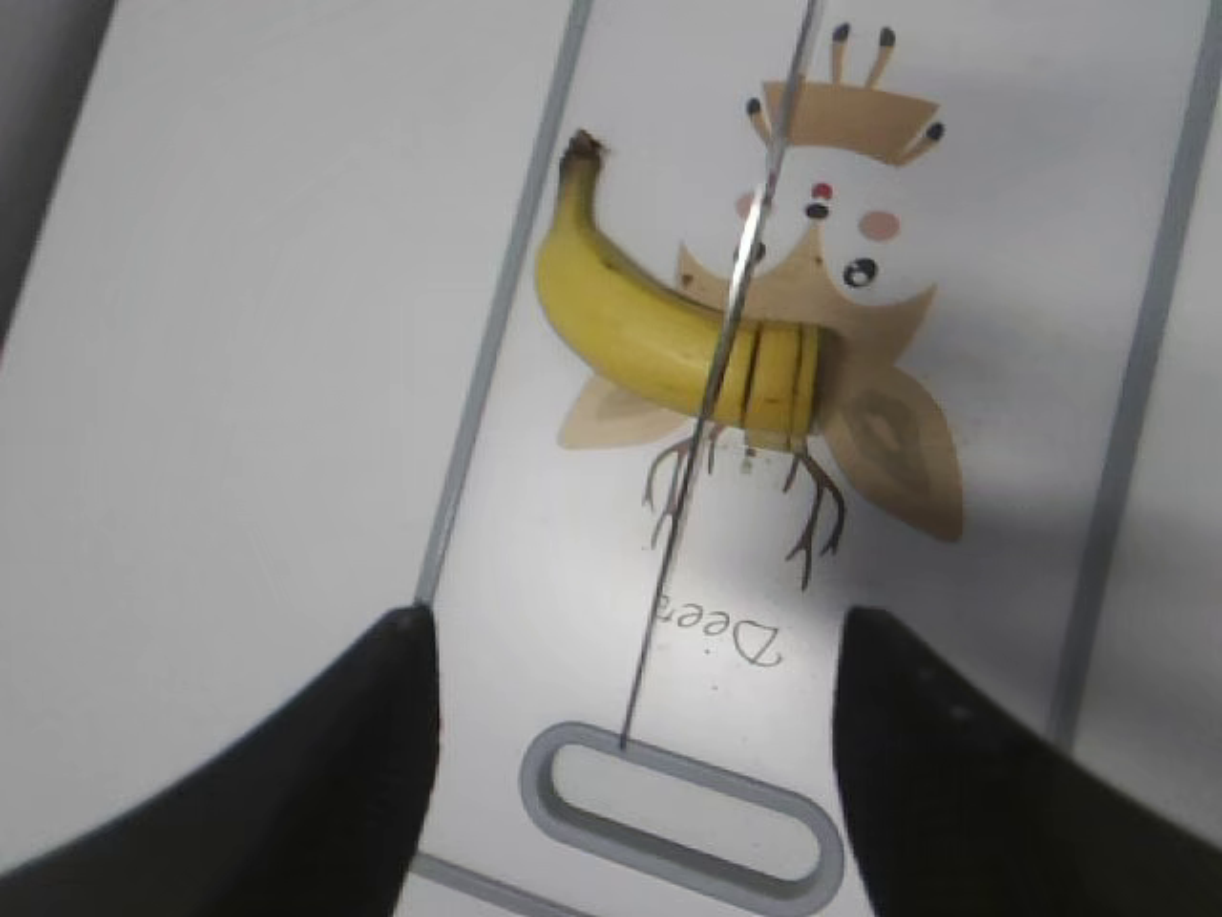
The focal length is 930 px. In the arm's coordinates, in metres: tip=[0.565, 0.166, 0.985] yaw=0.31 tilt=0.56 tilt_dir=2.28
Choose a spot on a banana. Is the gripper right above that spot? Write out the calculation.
Banana: at (642, 335)
Going straight down, the gripper lands at: (768, 621)
Offset right in the picture ≈ -0.035 m
Offset up in the picture ≈ 0.090 m
Picture right, in the arm's axes = (cos(yaw), sin(yaw)) = (cos(0.31), sin(0.31)) = (0.952, 0.305)
Picture up, in the arm's axes = (-sin(yaw), cos(yaw)) = (-0.305, 0.952)
Move = offset right × picture right + offset up × picture up = -0.035 × (0.952, 0.305) + 0.090 × (-0.305, 0.952) = (-0.061, 0.075) m
Goal = tip + move = (0.565, 0.166) + (-0.061, 0.075) = (0.504, 0.241) m
Distance to move = √((-0.061)² + 0.075²) = 0.097 m
Lined up (within 0.02 m)? 0.097 ≥ 0.02, so no
